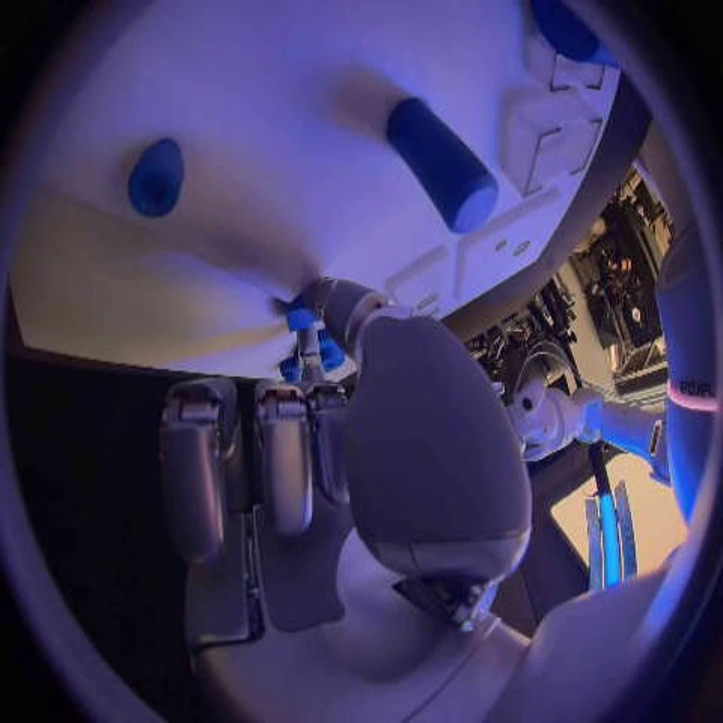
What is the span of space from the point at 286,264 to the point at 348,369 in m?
0.246

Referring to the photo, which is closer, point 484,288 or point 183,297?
point 183,297

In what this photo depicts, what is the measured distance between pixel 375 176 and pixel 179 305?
0.116 metres

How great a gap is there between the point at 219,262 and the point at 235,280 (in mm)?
21

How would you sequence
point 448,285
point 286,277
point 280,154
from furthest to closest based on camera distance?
1. point 448,285
2. point 286,277
3. point 280,154

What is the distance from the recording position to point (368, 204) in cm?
8.8

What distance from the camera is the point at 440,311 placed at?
9.91 inches

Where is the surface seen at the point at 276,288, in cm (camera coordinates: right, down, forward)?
(-4.7, -3.4, 11.1)

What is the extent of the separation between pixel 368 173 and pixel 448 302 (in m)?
0.199

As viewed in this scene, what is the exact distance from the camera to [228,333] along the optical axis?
0.132 m

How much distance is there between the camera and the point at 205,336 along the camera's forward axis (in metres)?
0.122

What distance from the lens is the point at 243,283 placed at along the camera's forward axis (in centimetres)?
10.3

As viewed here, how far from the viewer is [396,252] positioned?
0.431 ft

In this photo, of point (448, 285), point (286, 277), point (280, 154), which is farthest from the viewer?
point (448, 285)

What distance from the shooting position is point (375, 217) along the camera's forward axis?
9.7 centimetres

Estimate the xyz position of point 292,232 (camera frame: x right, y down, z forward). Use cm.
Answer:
(-2.9, -4.8, 8.6)

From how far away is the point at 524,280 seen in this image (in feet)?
1.037

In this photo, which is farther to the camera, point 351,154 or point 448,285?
point 448,285

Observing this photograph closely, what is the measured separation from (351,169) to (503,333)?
1623mm

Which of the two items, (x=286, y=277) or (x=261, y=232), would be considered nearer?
(x=261, y=232)

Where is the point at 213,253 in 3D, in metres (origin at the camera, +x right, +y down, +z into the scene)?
(-0.063, -0.037, 0.072)

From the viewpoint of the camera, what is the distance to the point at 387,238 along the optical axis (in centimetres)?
11.7

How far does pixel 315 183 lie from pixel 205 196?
0.042 m
